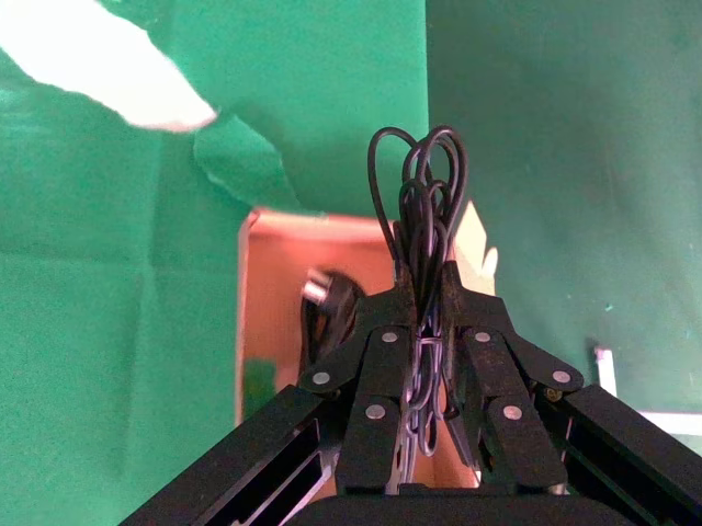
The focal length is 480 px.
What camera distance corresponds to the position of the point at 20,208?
0.344 metres

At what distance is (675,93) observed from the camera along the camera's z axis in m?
2.235

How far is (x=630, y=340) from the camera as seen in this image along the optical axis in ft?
5.367

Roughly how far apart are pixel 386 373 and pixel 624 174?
7.001 feet

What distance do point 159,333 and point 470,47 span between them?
163.4 cm

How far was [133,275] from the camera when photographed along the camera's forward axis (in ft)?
1.190

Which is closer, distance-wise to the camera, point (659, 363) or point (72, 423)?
point (72, 423)

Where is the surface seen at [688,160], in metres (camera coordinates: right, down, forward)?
(1.607, -0.491, 2.136)

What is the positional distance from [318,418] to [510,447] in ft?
0.122

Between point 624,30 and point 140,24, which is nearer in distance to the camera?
point 140,24

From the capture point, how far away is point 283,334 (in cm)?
39.7

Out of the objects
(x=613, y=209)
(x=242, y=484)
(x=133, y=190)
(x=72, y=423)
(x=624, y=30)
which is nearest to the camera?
(x=242, y=484)

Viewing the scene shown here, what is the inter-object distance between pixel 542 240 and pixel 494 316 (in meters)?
1.583

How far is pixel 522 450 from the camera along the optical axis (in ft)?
0.257

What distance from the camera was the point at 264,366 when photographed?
1.260 ft

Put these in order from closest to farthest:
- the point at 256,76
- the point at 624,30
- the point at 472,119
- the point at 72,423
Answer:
the point at 72,423
the point at 256,76
the point at 472,119
the point at 624,30

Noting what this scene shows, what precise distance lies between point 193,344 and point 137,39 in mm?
258

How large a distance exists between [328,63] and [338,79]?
0.063 ft

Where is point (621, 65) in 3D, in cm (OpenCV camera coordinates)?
(123.8, -90.9, 208.6)

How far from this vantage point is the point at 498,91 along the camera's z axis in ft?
5.505

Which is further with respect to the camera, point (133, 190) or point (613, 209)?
point (613, 209)

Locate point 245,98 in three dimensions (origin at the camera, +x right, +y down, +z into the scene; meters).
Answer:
(-0.095, -0.149, 0.444)

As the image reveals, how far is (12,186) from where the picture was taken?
0.346 m
